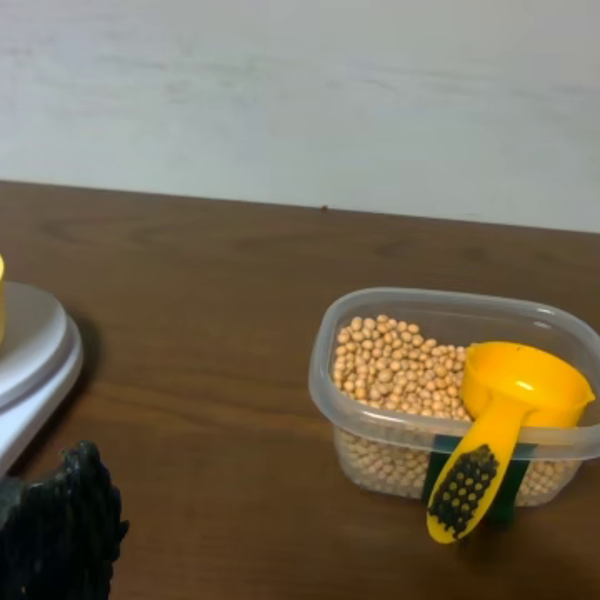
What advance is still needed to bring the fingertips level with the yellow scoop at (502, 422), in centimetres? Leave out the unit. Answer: 12.2
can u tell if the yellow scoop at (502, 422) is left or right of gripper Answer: right
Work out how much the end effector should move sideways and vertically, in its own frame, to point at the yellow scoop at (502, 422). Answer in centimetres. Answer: 5.8 right, then 7.8 down
